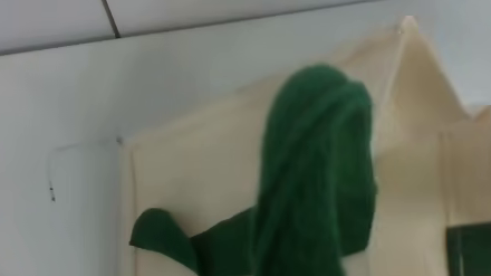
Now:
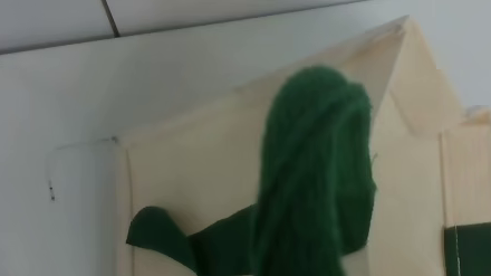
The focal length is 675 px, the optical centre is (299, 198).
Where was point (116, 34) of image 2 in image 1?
[117, 34]
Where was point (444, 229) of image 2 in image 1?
[447, 229]
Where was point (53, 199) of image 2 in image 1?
[53, 200]
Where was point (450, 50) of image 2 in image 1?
[452, 51]
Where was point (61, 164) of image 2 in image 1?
[63, 165]
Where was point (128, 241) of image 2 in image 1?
[132, 243]
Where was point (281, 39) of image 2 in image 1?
[283, 40]
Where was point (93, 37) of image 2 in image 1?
[93, 38]
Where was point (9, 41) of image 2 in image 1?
[10, 42]
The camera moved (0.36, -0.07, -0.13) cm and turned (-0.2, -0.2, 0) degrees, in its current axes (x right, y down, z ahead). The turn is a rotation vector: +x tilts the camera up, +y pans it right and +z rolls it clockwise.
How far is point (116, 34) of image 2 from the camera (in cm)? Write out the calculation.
Match in image 1: (117, 34)
Lens distortion: small
Corrected for the turn = (117, 34) rotated by (0.2, 0.2, 0) degrees = (119, 32)
Parallax in x = 119 - 116 = 3 px, too small to triangulate
Depth by eye: about 48.5 cm
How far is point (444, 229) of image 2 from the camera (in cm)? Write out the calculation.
Match in image 1: (447, 229)
Lens distortion: small
Corrected for the turn = (447, 229) rotated by (0.2, 0.2, 0) degrees = (449, 227)
Parallax in x = 449 - 444 = 5 px, too small to triangulate
Depth by eye: about 44.9 cm
